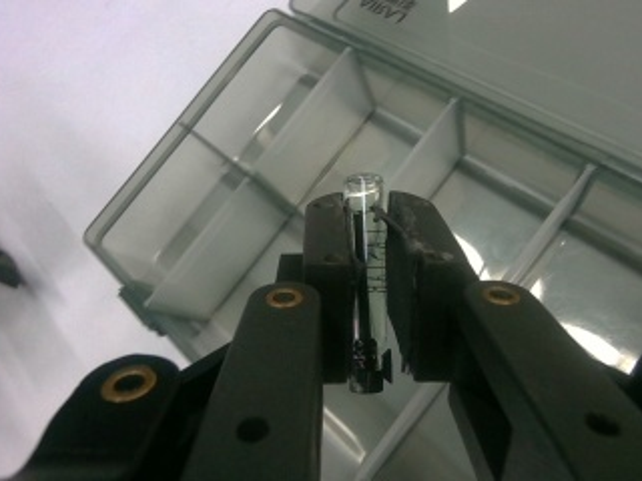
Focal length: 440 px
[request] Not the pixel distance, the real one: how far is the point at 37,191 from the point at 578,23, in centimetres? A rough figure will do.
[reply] 31 centimetres
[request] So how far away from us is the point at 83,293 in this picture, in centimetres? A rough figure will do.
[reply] 23 centimetres
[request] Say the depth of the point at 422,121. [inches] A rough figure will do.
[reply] 8 inches
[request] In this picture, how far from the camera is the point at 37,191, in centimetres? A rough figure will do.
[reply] 27 centimetres
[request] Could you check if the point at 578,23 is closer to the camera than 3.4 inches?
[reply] no
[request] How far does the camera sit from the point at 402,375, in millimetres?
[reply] 166 millimetres
